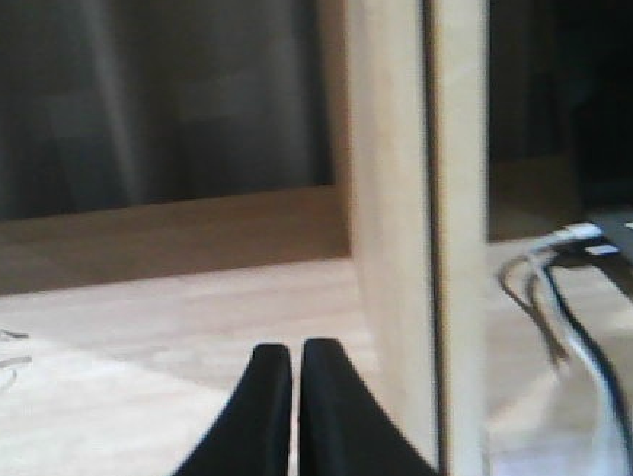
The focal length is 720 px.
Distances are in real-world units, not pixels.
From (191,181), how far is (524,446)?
1.393ft

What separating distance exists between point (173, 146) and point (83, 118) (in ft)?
0.276

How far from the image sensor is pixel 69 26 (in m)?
0.611

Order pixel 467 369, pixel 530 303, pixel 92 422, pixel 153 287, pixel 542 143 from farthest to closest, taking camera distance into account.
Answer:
pixel 542 143
pixel 153 287
pixel 530 303
pixel 92 422
pixel 467 369

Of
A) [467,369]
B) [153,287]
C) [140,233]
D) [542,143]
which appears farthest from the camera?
[542,143]

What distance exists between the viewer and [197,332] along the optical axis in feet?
1.398

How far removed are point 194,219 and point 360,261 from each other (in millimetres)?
198

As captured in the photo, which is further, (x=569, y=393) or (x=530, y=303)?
(x=530, y=303)

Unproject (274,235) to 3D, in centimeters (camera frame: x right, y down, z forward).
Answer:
(-3.1, -0.2, 53.5)

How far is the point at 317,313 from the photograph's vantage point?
1.422ft

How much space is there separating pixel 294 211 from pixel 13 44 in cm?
28.7

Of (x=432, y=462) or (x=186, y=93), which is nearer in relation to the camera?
(x=432, y=462)

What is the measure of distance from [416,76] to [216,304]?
0.237m

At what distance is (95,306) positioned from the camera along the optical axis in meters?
0.463

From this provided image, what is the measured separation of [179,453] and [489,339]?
7.09 inches

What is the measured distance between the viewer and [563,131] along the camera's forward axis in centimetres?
50.0

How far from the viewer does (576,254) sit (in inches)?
18.34

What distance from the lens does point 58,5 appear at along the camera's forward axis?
0.602m

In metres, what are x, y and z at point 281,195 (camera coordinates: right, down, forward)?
(-0.030, -0.036, 0.606)

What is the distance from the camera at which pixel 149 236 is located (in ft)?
1.815

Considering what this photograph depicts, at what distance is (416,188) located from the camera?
28.1cm

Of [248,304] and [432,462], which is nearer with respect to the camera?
[432,462]

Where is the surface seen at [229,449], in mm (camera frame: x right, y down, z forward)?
(-10, 24, 84)
